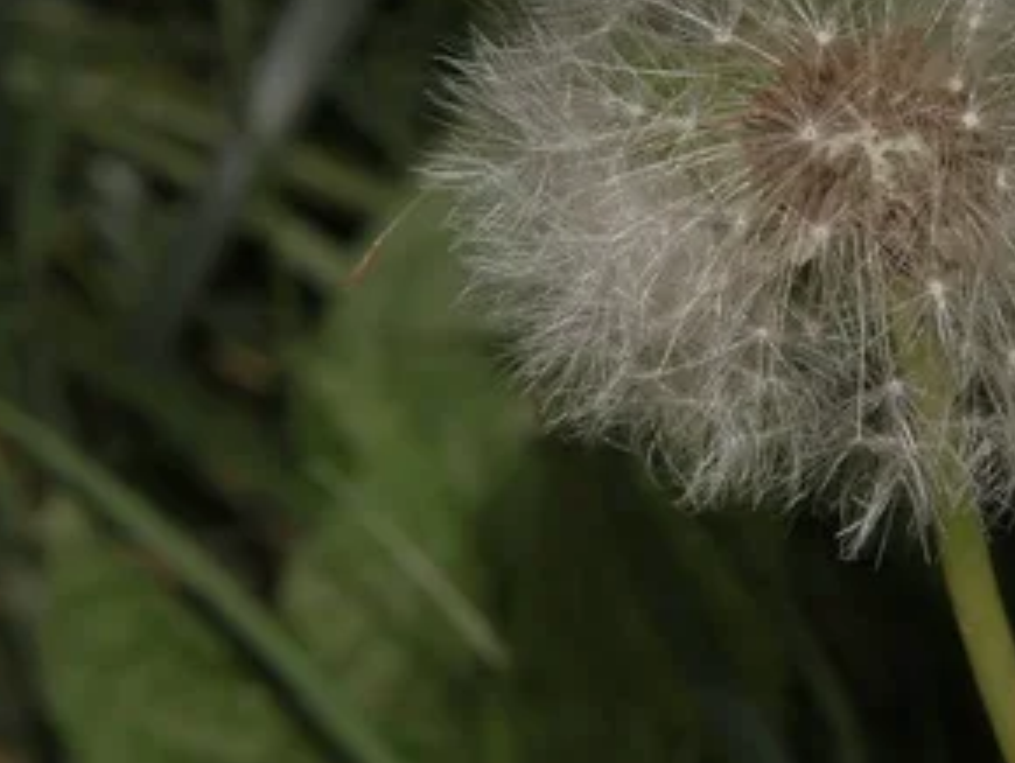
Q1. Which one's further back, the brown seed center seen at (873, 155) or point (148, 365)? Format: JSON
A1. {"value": "point (148, 365)"}

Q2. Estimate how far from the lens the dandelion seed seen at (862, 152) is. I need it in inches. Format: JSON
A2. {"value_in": 7.6}

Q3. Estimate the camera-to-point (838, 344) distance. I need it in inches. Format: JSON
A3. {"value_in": 7.7}

